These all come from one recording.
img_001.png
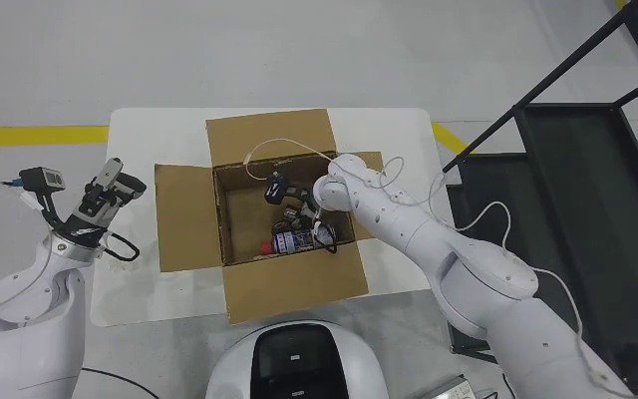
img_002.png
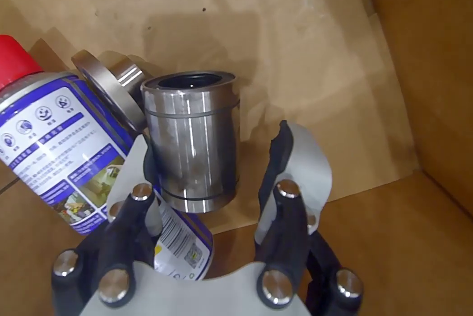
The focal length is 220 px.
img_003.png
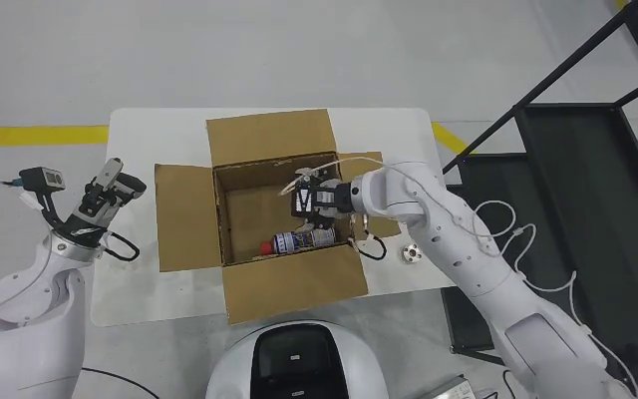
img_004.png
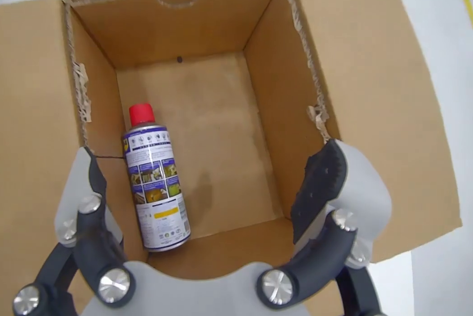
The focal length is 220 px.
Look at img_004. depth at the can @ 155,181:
27.3 cm
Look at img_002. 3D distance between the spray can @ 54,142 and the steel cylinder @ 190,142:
6.9 cm
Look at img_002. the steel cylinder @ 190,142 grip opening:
4.1 cm
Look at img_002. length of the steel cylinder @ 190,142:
7.2 cm
